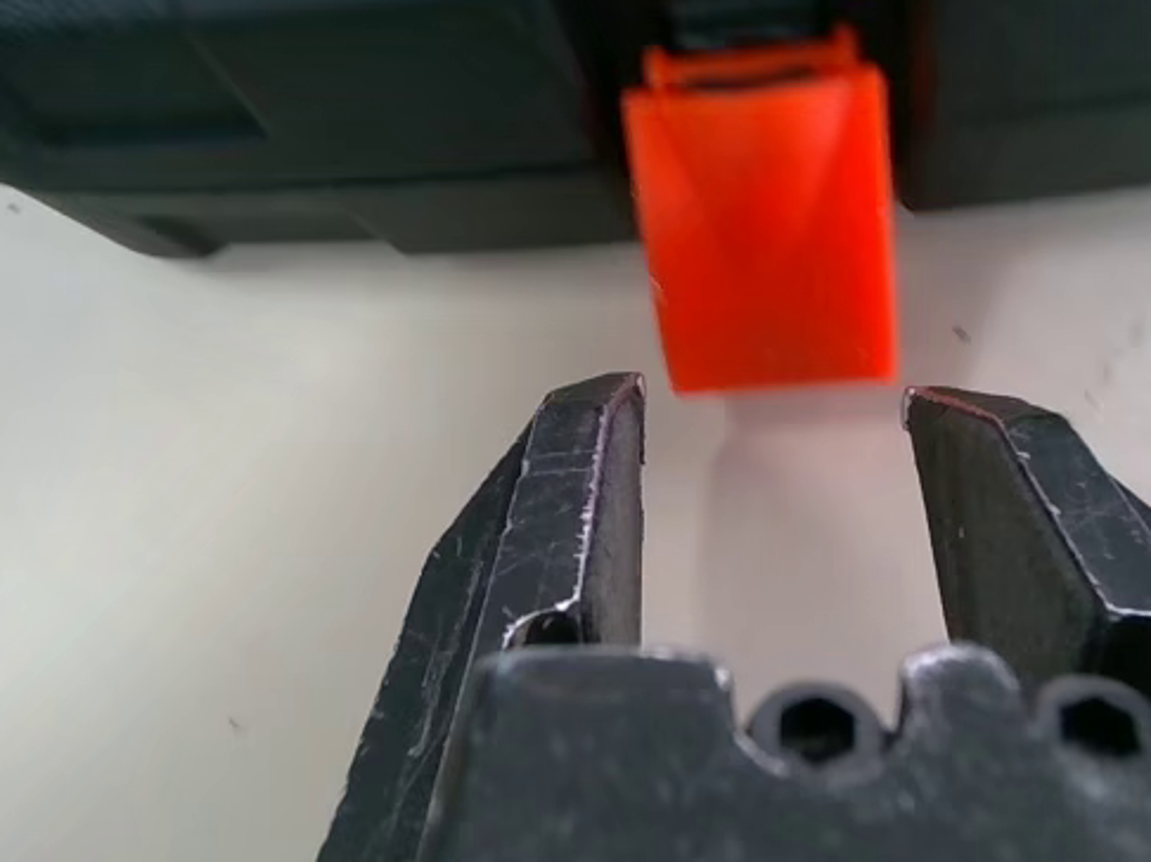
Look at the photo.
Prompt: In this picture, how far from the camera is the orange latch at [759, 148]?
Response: The orange latch at [759, 148] is at a depth of 9.7 centimetres.

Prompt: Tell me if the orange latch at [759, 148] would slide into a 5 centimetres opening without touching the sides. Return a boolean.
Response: true

